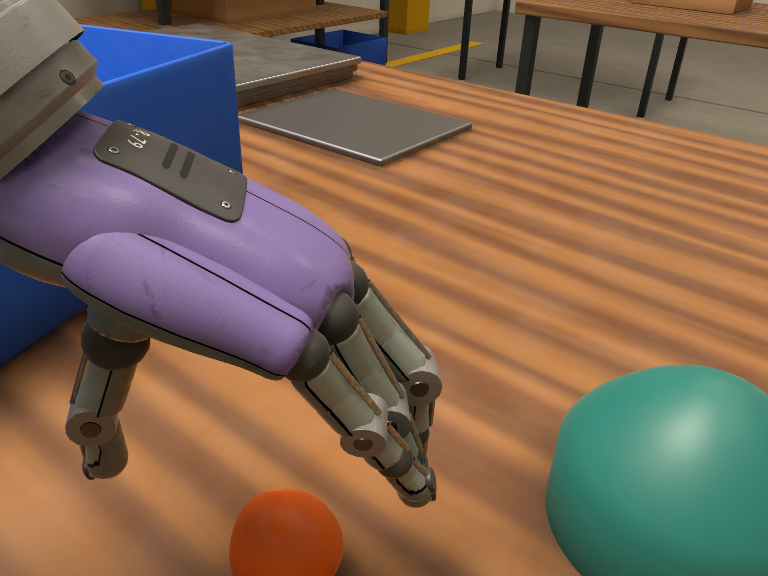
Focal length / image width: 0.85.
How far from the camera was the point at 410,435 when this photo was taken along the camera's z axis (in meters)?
0.222

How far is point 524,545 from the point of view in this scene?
31.5cm

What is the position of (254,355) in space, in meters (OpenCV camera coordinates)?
(-0.033, 0.017, 0.165)

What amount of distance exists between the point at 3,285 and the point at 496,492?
1.040 feet

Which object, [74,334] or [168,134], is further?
[168,134]

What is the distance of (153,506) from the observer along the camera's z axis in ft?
1.073

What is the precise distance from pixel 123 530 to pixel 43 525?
39 millimetres

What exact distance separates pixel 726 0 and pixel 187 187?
112.73 inches

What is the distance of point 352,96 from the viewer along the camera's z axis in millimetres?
963

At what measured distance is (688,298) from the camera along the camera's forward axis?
1.702 feet

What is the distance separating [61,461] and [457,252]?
348 millimetres

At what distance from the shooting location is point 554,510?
318mm

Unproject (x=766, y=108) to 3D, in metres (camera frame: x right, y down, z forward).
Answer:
(2.515, -1.180, 4.294)

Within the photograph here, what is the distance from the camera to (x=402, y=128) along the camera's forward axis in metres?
0.839

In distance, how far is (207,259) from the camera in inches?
6.60

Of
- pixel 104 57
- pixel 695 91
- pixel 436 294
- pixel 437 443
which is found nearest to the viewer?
pixel 437 443

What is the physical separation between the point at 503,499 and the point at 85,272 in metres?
0.253

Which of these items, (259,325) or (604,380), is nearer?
(259,325)

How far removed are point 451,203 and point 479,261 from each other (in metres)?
0.122

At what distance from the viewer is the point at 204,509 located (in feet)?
1.071

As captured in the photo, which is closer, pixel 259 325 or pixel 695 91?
pixel 259 325

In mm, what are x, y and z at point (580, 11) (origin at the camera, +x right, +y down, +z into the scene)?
(751, -1057, 2497)

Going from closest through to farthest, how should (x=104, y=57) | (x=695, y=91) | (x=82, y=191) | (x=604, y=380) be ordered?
(x=82, y=191), (x=604, y=380), (x=104, y=57), (x=695, y=91)
